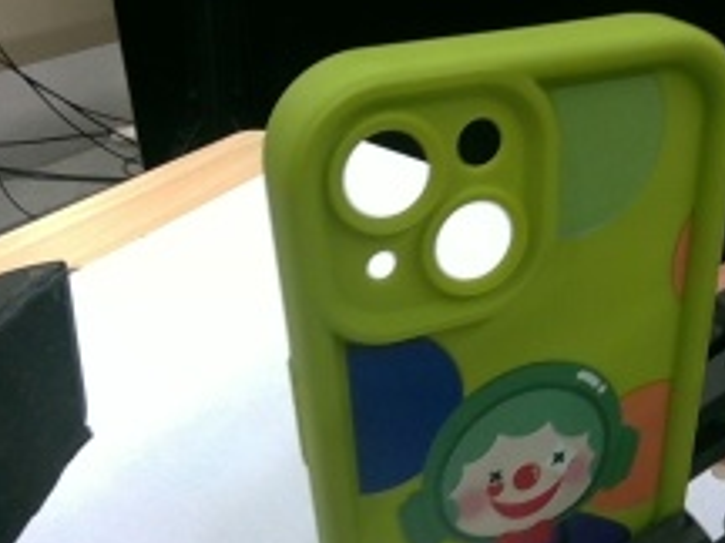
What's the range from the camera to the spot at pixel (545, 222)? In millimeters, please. 110 millimeters
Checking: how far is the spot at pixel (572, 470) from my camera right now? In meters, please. 0.140 meters
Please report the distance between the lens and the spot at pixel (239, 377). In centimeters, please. 35.2 centimeters
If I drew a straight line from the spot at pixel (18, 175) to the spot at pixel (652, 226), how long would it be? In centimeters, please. 196.1 centimeters
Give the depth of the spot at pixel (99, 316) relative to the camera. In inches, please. 15.2 inches
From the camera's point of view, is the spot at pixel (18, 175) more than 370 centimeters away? nope
